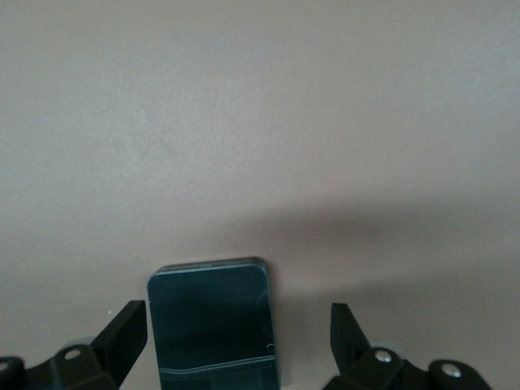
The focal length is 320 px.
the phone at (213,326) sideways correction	1.8 centimetres left
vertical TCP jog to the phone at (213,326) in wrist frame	1.9 centimetres down
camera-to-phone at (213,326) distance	18.4 centimetres
